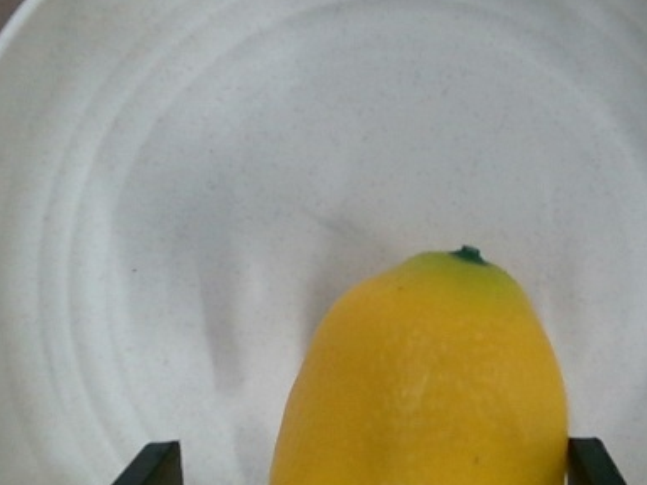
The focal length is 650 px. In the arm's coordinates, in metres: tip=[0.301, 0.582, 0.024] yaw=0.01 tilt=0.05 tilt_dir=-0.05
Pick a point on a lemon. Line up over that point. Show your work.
Lemon: at (417, 480)
Where the gripper would land: (375, 450)
Gap right in the image ≈ 0.008 m
Gap up in the image ≈ 0.014 m, ignoring height (the point only appears below the landing spot because of the viewpoint)
Image right, in the arm's axes = (cos(yaw), sin(yaw)) = (cos(0.01), sin(0.01)) = (1.000, 0.010)
Image up, in the arm's axes = (-sin(yaw), cos(yaw)) = (-0.010, 1.000)
Move = gap right × image right + gap up × image up = 0.008 × (1.000, 0.010) + 0.014 × (-0.010, 1.000) = (0.008, 0.014) m
Goal = tip + move = (0.301, 0.582) + (0.008, 0.014) = (0.309, 0.596) m
Distance to move = √(0.008² + 0.014²) = 0.016 m
Lined up before the move (within 0.02 m)? 0.016 < 0.02, so yes
